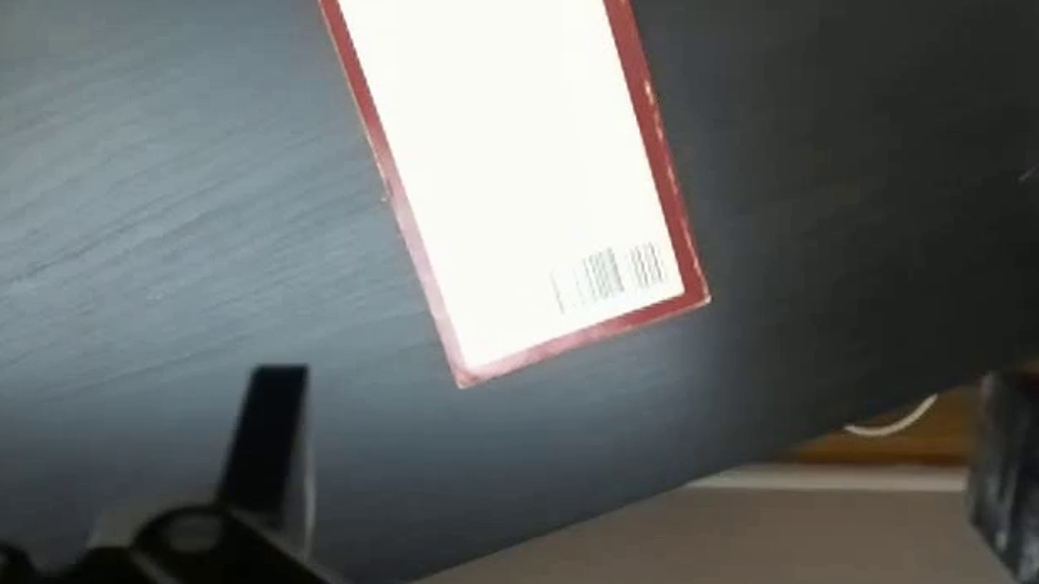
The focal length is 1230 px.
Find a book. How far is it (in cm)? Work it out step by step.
Pixel: (512, 123)
Edge pixels: (378, 165), (646, 71)
Apparent span = √((646 - 378)² + (165 - 71)²) = 284 px
Physical span ≈ 10.9 cm
Distance from the camera = focal length × physical span / apparent span = 1230 × 10.9 / 284 = 47.2 cm
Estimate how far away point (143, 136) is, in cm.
48.3
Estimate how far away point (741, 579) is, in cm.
88.8
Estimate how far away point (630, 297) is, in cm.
50.4
